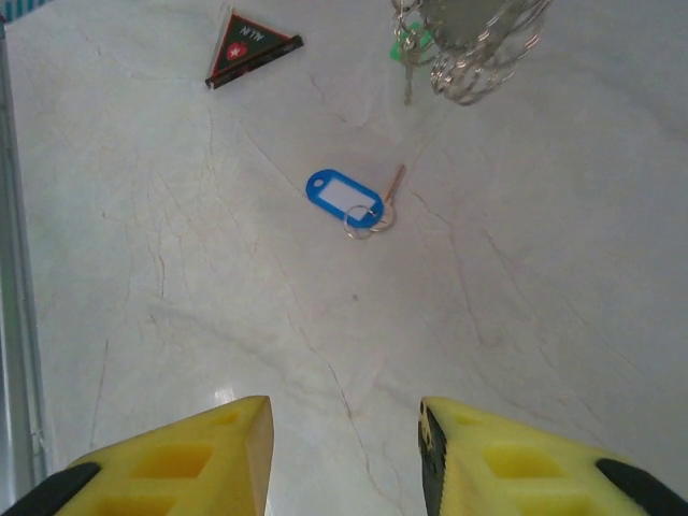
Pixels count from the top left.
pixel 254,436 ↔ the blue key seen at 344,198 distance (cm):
16.6
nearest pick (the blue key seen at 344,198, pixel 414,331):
pixel 414,331
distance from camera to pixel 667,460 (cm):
15.9
